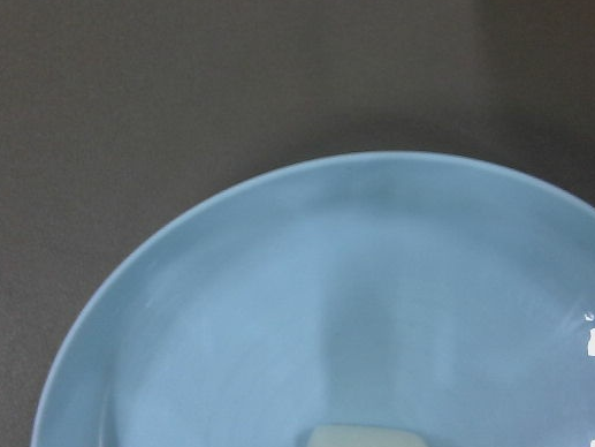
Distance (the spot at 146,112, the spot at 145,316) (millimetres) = 54
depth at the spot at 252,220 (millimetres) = 137
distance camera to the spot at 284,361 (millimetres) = 153
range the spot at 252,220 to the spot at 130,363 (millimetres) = 54
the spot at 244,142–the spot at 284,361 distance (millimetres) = 63
